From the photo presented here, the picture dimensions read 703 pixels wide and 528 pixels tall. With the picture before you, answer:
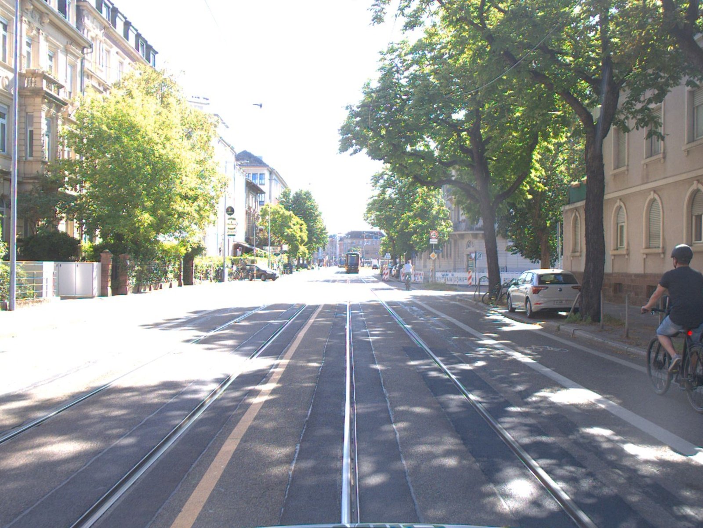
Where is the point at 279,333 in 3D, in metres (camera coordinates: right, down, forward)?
(-1.66, 1.52, 16.29)

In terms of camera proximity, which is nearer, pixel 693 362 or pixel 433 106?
pixel 693 362

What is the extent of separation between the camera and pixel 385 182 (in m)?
75.2

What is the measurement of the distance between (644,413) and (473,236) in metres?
58.6

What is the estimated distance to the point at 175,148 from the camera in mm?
33842

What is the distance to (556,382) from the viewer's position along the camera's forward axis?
31.5 feet

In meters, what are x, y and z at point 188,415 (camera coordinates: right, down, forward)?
(-1.64, 1.45, 7.14)

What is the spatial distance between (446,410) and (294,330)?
890 cm

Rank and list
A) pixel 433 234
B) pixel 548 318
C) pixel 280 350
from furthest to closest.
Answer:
pixel 433 234, pixel 548 318, pixel 280 350

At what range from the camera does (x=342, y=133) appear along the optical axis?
32.3 meters

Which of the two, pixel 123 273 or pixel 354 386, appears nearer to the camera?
pixel 354 386

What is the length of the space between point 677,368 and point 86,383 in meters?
7.35

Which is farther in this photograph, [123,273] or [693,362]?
[123,273]

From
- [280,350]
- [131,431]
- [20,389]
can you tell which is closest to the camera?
[131,431]

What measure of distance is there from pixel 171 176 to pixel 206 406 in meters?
26.3

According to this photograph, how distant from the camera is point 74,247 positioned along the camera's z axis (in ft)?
108

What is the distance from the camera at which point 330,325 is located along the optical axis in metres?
17.8

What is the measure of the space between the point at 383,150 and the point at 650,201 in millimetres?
14708

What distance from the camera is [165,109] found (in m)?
32.9

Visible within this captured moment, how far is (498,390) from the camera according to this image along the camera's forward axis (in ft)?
29.2

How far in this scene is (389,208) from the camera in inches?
2970

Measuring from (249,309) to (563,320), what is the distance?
391 inches

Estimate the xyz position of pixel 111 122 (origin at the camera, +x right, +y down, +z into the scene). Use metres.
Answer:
(-11.10, -6.26, 32.79)
